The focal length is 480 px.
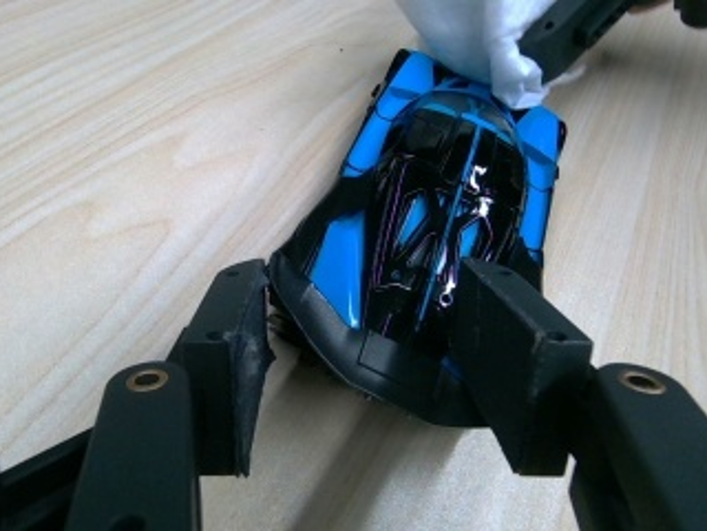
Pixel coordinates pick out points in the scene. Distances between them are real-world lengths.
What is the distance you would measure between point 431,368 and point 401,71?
111 millimetres

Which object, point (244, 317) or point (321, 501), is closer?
point (244, 317)

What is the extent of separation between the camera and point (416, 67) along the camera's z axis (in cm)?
16.5

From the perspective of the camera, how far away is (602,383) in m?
0.066

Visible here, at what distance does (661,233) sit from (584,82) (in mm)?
94

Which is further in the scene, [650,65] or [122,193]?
[650,65]

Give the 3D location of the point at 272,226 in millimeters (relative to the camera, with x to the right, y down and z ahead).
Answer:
(-26, -12, 150)

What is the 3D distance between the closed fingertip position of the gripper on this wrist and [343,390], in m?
0.028

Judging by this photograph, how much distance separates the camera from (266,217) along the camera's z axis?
151 mm

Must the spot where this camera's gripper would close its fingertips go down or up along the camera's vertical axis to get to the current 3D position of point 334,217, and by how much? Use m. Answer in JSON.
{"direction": "up", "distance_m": 0.018}

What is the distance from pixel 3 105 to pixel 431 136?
0.140 meters

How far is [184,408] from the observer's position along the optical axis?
0.059m

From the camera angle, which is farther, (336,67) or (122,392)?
(336,67)

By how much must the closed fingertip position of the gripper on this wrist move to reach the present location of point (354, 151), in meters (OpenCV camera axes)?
(-0.002, -0.038, 0.015)

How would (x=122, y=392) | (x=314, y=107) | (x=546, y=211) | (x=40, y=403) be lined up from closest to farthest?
(x=122, y=392) → (x=40, y=403) → (x=546, y=211) → (x=314, y=107)

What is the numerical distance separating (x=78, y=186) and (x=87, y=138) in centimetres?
2.1

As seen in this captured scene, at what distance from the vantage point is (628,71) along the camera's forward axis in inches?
10.31

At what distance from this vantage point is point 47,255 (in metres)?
0.126

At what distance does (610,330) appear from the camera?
0.159 meters

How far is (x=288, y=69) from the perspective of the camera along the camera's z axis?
0.641 feet

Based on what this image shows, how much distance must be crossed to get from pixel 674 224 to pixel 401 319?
0.160 meters

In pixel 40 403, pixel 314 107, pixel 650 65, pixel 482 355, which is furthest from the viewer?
pixel 650 65

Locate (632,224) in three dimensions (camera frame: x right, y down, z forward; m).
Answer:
(0.107, -0.016, 0.192)

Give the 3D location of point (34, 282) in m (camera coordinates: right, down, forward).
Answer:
(-0.085, 0.004, 0.121)

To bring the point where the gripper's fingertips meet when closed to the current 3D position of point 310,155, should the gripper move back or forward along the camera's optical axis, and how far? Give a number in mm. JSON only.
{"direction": "forward", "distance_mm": 57}

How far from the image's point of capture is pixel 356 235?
0.332 ft

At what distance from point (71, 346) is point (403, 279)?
84 mm
